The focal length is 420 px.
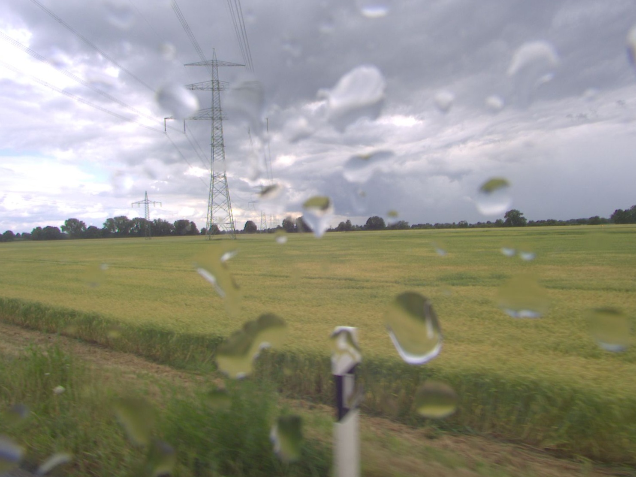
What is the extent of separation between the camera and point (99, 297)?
15.4m

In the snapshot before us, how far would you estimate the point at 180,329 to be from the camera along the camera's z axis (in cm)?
886

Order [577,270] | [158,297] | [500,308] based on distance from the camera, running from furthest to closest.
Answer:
1. [577,270]
2. [158,297]
3. [500,308]

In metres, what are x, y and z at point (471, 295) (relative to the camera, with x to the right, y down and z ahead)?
(5.44, 1.94, 14.73)

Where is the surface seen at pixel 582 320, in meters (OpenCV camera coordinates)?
(6.23, 1.85, 9.80)

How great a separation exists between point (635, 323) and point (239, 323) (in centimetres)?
908

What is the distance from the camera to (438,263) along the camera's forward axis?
29877 mm

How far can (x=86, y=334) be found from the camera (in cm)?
1074

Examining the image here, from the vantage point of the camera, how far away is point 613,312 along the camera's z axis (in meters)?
10.9

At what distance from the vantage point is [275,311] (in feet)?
38.5

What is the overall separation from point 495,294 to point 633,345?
7.43 m

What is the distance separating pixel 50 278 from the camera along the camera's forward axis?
2343cm

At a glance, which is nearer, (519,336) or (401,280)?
(519,336)

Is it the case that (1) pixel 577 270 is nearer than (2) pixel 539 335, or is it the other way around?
(2) pixel 539 335

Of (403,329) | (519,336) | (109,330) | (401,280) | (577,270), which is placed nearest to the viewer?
(519,336)

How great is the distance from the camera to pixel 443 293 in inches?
610

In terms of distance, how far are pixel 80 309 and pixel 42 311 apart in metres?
1.99

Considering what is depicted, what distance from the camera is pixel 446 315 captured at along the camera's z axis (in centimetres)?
1100

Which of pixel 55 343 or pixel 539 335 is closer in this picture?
pixel 539 335

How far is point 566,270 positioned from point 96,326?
2295 centimetres

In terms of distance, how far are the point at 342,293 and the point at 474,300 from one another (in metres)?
4.80

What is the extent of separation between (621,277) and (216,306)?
18161 millimetres

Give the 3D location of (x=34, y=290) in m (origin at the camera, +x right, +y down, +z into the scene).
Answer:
(-11.72, 2.08, 17.51)
